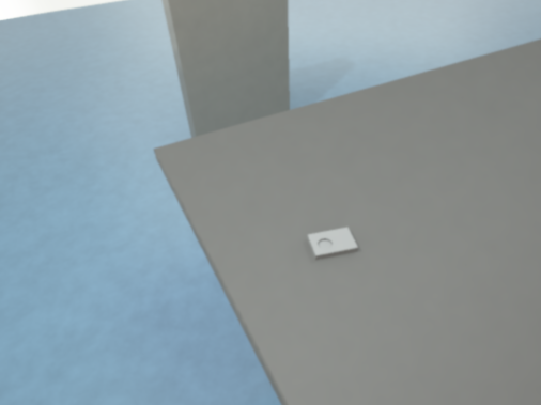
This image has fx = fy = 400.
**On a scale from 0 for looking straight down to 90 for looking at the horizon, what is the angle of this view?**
approximately 49°

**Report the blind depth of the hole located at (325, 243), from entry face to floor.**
approximately 0.4 centimeters

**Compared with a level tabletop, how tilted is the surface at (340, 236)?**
approximately 0°

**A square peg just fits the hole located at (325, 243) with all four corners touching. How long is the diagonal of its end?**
approximately 2.1 centimeters

